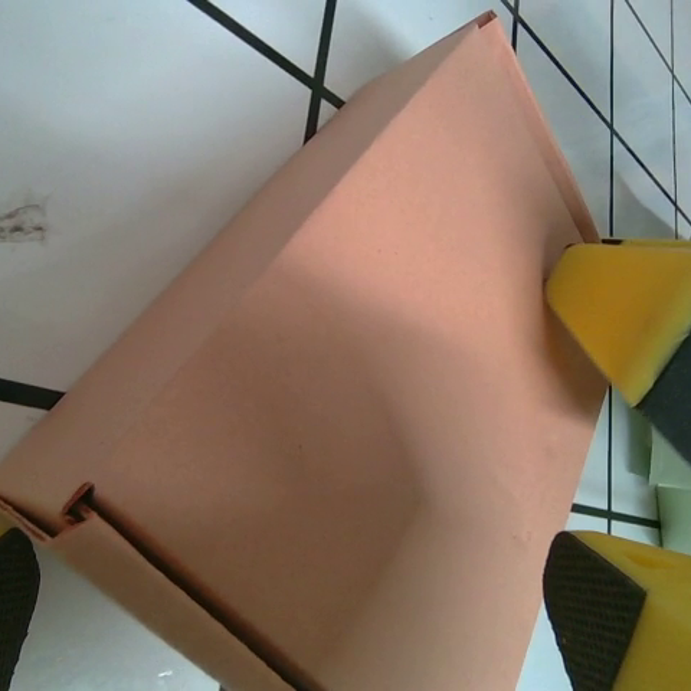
> Are my fingertips within 26 millimetres of the box at <315, 468>?
yes
